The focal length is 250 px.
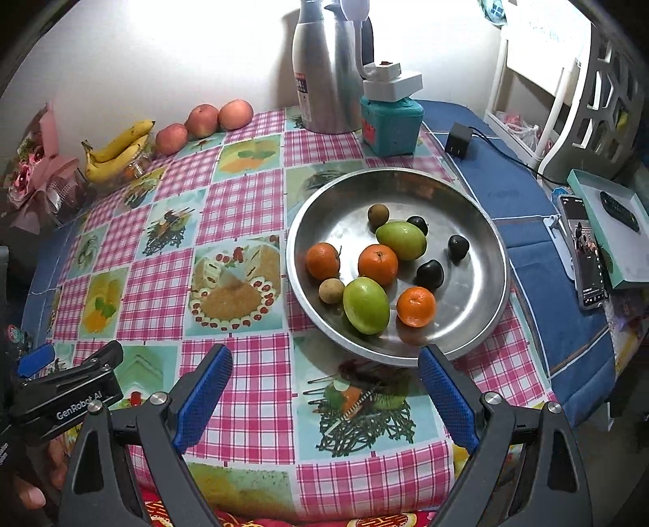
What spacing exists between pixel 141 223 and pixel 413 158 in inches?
18.27

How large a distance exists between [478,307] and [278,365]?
20.3 centimetres

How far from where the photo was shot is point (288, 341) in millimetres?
229

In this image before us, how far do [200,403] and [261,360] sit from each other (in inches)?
6.00

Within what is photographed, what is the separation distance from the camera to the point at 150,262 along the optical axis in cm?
29.2

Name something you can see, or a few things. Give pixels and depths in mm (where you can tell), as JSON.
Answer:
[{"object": "round metal plate", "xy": [479, 284], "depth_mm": 228}, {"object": "teal box", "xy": [392, 126], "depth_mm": 290}, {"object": "steel thermos jug", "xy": [329, 69], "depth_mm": 286}, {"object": "phone", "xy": [584, 251]}, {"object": "white basket", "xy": [596, 93]}]

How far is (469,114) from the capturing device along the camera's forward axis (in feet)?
1.402

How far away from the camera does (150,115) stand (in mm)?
392

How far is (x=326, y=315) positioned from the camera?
0.220 m

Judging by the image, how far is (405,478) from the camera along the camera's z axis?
143 mm

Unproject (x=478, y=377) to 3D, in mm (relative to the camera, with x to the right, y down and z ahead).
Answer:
(144, 92, 185)

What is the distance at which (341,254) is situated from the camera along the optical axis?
0.268m

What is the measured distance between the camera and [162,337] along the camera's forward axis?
0.238 metres

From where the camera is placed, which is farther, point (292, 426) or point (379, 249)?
point (379, 249)

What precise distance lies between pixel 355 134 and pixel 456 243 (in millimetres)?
274

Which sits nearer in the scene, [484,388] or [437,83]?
[484,388]

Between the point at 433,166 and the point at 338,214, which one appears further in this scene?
the point at 433,166

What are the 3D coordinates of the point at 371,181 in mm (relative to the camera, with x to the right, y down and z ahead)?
(59, -120, 286)
